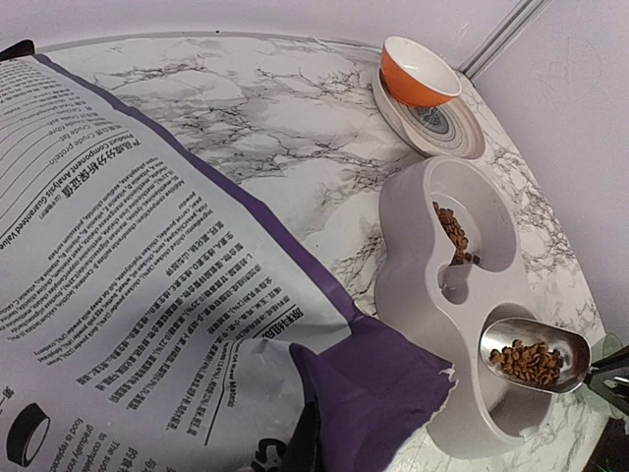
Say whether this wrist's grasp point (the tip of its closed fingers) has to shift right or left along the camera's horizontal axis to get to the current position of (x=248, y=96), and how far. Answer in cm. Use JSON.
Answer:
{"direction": "left", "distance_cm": 7.6}

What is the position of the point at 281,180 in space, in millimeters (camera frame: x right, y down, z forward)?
(-34, -54, 285)

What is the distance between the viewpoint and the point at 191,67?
0.30 meters

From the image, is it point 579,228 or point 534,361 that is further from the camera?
point 579,228

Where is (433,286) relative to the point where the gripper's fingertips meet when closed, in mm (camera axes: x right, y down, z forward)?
(82, -21, 140)

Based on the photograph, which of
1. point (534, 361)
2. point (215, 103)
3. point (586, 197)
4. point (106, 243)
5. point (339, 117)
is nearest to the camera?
point (106, 243)

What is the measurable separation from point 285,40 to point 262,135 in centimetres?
19.1

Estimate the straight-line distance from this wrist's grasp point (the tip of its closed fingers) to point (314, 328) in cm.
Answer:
4.0

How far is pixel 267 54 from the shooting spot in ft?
1.18

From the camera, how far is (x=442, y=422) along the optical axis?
227mm

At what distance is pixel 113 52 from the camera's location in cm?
27.2

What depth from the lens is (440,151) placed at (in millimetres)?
355

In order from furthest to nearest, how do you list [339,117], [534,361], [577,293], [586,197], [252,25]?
1. [586,197]
2. [577,293]
3. [252,25]
4. [339,117]
5. [534,361]

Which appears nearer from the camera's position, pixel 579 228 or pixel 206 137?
pixel 206 137

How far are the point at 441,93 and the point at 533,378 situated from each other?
1.039 ft

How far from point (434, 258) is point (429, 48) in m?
0.50

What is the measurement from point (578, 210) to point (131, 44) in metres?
0.75

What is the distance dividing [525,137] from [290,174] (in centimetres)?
54.0

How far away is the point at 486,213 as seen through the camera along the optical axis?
1.114 ft

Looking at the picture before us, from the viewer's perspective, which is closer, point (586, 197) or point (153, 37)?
point (153, 37)

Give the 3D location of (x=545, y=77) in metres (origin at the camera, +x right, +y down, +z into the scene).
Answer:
(0.444, -0.326, 0.494)

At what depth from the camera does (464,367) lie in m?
0.22

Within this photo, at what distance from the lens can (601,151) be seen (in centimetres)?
43.6

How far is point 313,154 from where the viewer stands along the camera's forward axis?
31.3 centimetres

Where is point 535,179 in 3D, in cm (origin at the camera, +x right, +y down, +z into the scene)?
(39.3, -11.6, 51.4)

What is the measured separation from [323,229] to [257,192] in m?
0.06

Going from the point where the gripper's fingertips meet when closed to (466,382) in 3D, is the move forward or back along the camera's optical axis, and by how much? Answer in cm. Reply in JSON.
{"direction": "forward", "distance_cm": 12.3}
